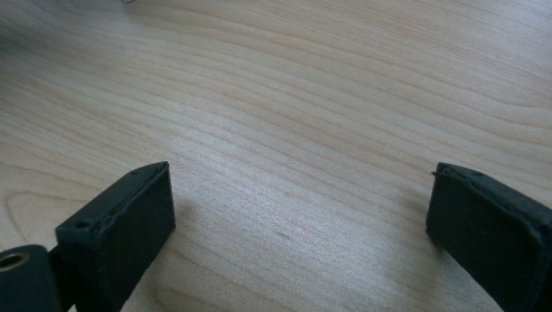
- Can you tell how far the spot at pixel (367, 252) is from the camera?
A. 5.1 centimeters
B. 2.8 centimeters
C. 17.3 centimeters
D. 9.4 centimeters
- D
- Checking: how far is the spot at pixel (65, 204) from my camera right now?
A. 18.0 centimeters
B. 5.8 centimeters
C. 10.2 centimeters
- C
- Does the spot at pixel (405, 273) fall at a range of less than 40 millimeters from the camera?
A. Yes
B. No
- B
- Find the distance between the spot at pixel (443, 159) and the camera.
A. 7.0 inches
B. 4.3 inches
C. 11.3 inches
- B
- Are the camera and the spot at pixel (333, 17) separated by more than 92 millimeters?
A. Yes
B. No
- A
